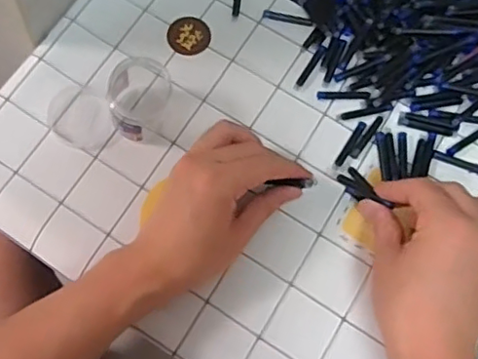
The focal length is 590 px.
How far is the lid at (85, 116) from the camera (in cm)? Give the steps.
Endpoints: (54, 97), (109, 139)
Physical size ≈ 6.0 cm
Size in the image = √((109 - 54)² + (139 - 97)²) = 69 px
Distance from the camera = focal length · physical size / size in the image = 590 · 6.0 / 69 = 51.3 cm
